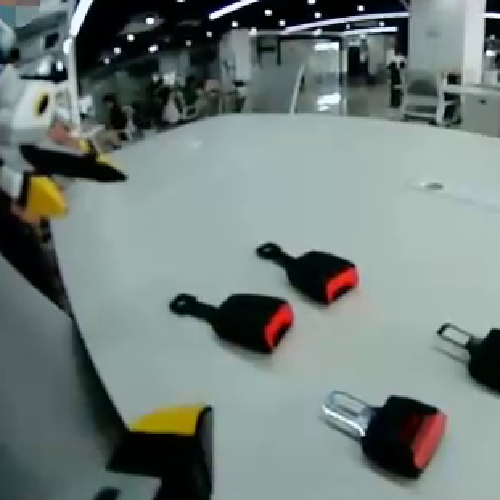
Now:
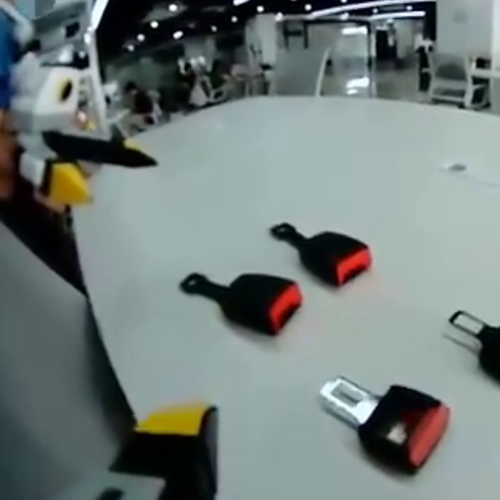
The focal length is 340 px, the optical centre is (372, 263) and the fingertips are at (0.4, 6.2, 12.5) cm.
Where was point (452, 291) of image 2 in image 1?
[435, 304]
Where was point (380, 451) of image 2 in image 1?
[382, 459]
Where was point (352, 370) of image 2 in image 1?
[348, 384]
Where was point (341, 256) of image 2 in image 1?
[329, 275]
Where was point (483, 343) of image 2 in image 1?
[471, 353]
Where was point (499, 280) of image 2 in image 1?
[481, 293]
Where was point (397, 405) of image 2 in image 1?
[396, 415]
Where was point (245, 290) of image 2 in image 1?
[236, 310]
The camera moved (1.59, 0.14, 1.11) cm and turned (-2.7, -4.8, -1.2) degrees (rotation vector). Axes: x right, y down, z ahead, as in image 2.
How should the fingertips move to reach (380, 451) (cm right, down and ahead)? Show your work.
Match in image 1: (382, 459)
Lens distortion: noticeable, but triangulation still works here
Corrected for the turn = (382, 459) rotated by (2.7, 4.8, 1.2) degrees = (406, 440)
Parallax in x = 406 - 380 = 26 px
Pixels from centre = 406 - 372 = 34 px
Depth = (focal length * move right - pixels from centre * move ahead) / parallax = (340 * 1.59 - 34 * 1.11) / 26 = (540.6 - 37.74) / 26 = 502.86 / 26 = 19.3 cm
Right of the camera ~ 0.5 cm
Down from the camera ~ 12.0 cm
Offset = (right, down, depth) - fingertips = (0.5, 12.0, 19.3) - (0.4, 6.2, 12.5) = (0.1, 5.8, 6.8) cm
Between the fingers? no
